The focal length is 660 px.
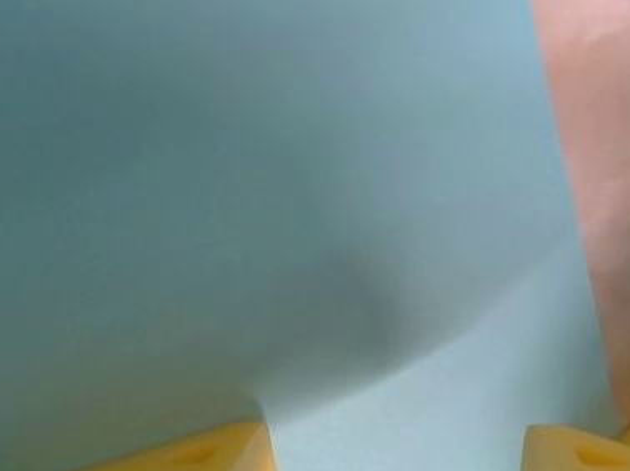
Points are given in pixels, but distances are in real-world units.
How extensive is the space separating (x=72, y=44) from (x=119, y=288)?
28 mm

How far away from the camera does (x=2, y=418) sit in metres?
0.077

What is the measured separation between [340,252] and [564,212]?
1.77 inches

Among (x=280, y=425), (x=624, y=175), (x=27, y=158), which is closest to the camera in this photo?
(x=27, y=158)

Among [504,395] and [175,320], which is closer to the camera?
[175,320]

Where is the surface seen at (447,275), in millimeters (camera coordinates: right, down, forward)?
(21, 6, 103)

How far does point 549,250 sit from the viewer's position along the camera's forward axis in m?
0.113

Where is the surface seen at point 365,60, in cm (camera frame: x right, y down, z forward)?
(0.7, -2.3, 8.4)

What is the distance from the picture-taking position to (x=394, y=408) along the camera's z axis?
105mm

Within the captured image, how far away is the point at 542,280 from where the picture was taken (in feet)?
0.374

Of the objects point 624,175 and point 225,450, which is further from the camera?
point 624,175

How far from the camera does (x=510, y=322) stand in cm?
11.3

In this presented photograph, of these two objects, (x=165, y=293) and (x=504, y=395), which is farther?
(x=504, y=395)

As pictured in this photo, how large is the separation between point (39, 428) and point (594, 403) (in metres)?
0.107

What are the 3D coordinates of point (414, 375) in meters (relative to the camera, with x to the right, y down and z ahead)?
(0.016, 0.023, 0.105)

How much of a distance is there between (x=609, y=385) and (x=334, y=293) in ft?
0.253

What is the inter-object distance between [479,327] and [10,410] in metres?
0.070

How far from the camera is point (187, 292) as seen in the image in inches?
3.27

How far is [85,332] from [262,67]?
1.45 inches

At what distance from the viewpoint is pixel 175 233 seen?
80 millimetres

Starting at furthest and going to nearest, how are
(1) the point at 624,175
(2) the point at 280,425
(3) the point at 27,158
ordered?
1. (1) the point at 624,175
2. (2) the point at 280,425
3. (3) the point at 27,158

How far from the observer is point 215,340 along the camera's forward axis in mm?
87

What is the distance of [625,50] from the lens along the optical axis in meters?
0.106
